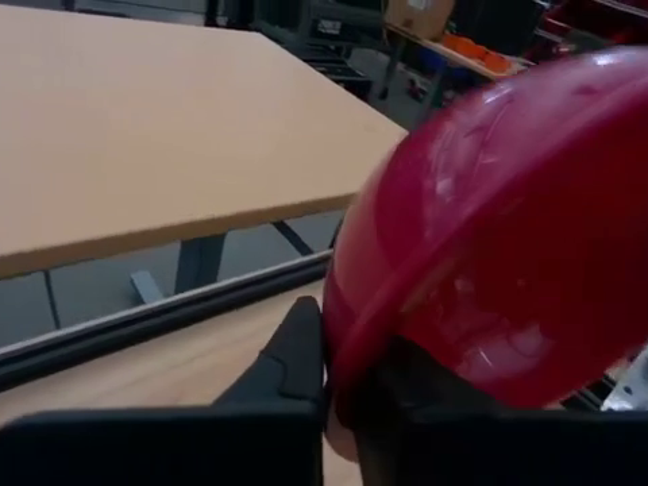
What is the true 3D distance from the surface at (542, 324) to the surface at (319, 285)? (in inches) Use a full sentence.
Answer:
Taking depth into account, the surface at (542, 324) and the surface at (319, 285) are 15.1 in apart.
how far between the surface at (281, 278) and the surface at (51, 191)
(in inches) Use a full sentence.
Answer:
The vector from the surface at (281, 278) to the surface at (51, 191) has a length of 10.5 in.
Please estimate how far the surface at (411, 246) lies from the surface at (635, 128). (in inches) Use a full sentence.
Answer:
The surface at (411, 246) and the surface at (635, 128) are 1.5 in apart.
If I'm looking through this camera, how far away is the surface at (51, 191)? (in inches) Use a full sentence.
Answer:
Relative to the camera, the surface at (51, 191) sits at a depth of 17.9 in.
